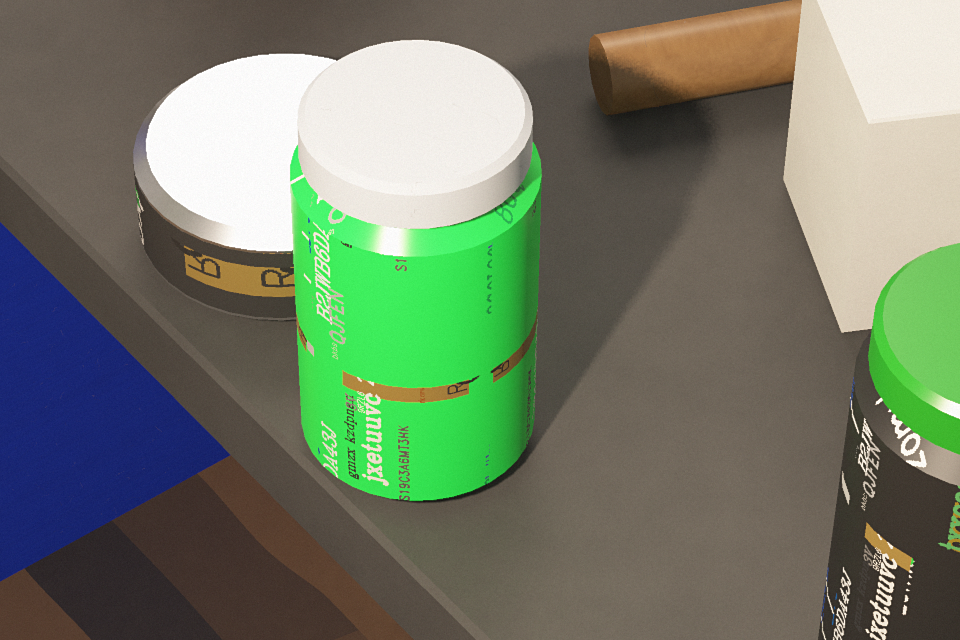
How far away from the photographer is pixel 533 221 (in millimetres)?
761

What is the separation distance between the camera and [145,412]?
5.553 ft

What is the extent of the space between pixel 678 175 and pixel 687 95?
28 millimetres

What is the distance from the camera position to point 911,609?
70.7 centimetres

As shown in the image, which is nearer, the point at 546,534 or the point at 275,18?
the point at 546,534

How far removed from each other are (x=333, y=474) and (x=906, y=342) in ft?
0.637

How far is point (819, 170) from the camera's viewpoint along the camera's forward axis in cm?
86.1

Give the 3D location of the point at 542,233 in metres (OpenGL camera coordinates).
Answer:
(0.018, 0.026, -0.888)

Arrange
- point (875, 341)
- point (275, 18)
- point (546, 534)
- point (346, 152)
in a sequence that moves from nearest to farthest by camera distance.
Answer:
point (875, 341) → point (346, 152) → point (546, 534) → point (275, 18)

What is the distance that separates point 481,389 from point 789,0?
0.795 feet

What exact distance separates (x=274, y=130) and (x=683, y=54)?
0.131 m

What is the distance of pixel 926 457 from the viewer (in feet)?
2.217

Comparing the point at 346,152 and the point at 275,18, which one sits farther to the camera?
the point at 275,18

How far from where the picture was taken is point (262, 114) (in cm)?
87.2

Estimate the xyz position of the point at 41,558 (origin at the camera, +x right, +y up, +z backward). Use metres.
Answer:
(-0.249, -0.135, -1.708)

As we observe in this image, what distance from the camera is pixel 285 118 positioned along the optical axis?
0.871 metres

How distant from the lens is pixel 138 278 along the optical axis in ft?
2.865

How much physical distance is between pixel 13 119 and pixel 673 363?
0.223 meters

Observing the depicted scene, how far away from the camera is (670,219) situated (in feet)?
2.929

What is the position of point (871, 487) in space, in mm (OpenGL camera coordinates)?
(90, -39, -695)

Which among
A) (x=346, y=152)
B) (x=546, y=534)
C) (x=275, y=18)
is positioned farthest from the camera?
(x=275, y=18)

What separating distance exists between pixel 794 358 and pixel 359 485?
0.439 ft

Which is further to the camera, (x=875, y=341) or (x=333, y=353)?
(x=333, y=353)
